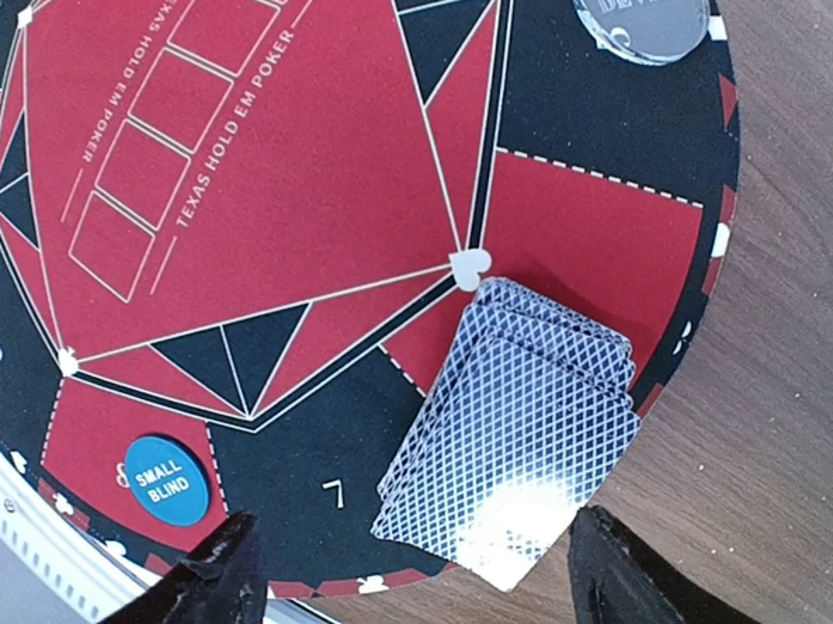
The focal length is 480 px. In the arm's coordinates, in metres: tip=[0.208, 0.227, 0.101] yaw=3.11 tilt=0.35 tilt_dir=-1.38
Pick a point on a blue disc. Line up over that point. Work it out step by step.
Blue disc: pixel (167, 479)
Where the gripper would land: (430, 440)
Offset right in the picture ≈ -0.127 m
Offset up in the picture ≈ -0.043 m
Picture right, in the arm's axes = (cos(yaw), sin(yaw)) = (cos(3.11), sin(3.11)) = (-1.000, 0.032)
Picture up, in the arm's axes = (-sin(yaw), cos(yaw)) = (-0.032, -1.000)
Move = offset right × picture right + offset up × picture up = -0.127 × (-1.000, 0.032) + (-0.043) × (-0.032, -1.000) = (0.128, 0.039) m
Goal = tip + move = (0.208, 0.227) + (0.128, 0.039) = (0.336, 0.266) m
Length of the move = √(0.128² + 0.039²) = 0.134 m
Lined up to begin with (within 0.02 m)? 0.134 ≥ 0.02, so no
